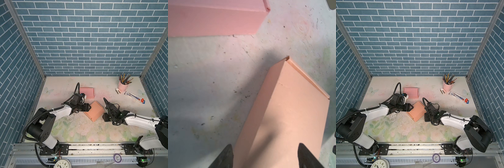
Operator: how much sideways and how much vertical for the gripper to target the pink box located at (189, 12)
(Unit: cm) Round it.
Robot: 6 centimeters to the left and 10 centimeters up, roughly.
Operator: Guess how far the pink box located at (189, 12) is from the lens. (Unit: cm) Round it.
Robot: I'd estimate 9 centimeters.
